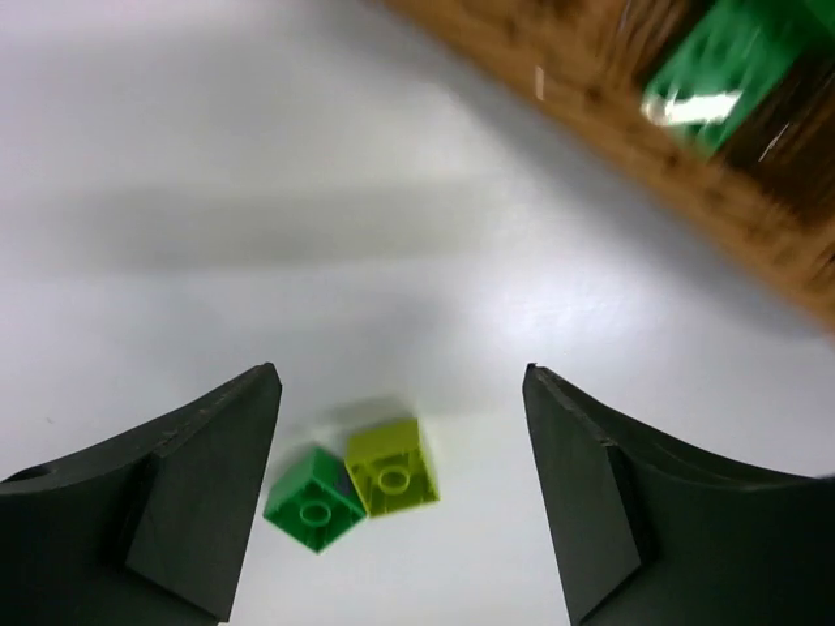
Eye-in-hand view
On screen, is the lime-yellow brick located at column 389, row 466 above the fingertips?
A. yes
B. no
B

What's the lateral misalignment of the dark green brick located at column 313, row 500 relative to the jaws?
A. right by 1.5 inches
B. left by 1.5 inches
B

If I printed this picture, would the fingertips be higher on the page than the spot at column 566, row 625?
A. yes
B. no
A

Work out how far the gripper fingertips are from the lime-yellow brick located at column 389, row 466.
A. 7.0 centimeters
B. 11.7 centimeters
A

